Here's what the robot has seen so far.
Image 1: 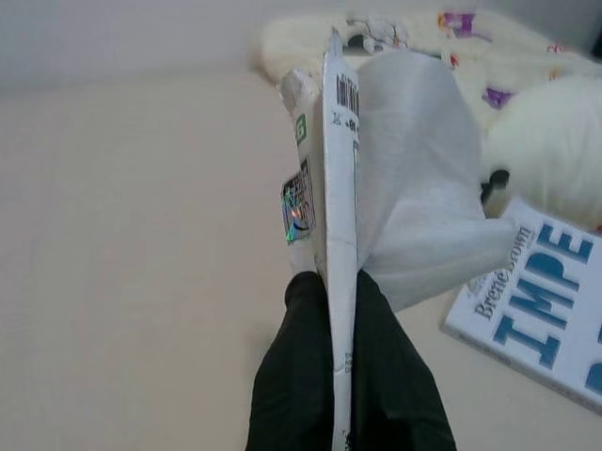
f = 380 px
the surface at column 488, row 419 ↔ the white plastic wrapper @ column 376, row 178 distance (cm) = 20
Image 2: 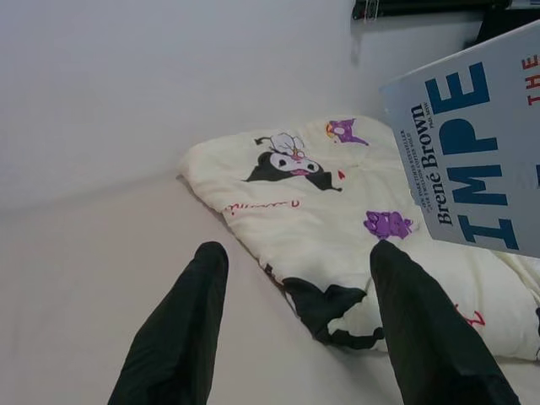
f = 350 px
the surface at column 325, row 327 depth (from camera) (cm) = 48
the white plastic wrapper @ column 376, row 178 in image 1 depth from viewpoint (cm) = 12
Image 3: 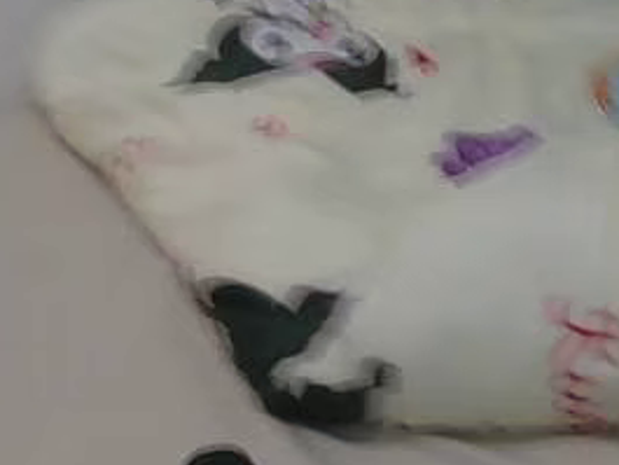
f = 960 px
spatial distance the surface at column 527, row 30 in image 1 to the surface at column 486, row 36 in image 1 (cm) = 10
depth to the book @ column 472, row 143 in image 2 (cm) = 22
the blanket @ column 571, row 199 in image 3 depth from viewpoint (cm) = 55
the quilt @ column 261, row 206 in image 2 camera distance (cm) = 67
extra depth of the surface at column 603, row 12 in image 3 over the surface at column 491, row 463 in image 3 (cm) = 39
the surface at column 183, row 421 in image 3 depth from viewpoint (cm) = 60
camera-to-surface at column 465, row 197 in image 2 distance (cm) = 26
